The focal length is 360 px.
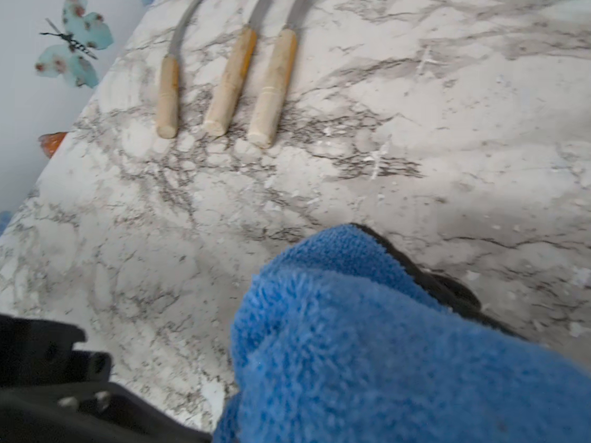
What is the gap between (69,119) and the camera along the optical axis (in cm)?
58.3

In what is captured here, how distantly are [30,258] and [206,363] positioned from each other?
0.329 meters

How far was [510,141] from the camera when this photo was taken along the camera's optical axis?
23.4cm

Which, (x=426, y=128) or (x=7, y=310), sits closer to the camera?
(x=426, y=128)

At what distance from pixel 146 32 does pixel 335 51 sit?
37.6 cm

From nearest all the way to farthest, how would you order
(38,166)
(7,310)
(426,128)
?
(426,128)
(7,310)
(38,166)

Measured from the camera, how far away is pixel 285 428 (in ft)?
0.221

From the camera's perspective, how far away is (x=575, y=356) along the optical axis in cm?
17.9

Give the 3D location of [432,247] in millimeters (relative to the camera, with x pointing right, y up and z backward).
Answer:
(85, -15, -228)

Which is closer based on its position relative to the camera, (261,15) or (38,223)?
(261,15)

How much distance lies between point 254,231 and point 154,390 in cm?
14.1

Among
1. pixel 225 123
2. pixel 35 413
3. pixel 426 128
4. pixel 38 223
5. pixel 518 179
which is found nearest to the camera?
pixel 35 413

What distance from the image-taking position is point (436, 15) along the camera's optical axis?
304 millimetres

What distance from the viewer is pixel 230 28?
0.442 m

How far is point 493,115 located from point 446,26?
0.095 m

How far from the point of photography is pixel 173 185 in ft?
1.199

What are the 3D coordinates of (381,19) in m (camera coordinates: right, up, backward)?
(0.078, 0.174, -0.331)

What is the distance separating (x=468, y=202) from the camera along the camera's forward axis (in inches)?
9.04

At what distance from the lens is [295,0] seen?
0.386 metres

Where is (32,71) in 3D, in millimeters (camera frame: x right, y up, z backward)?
(-416, 221, -527)

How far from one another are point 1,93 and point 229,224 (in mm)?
474

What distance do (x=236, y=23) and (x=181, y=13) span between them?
14.5 cm

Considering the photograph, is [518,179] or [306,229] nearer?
[518,179]
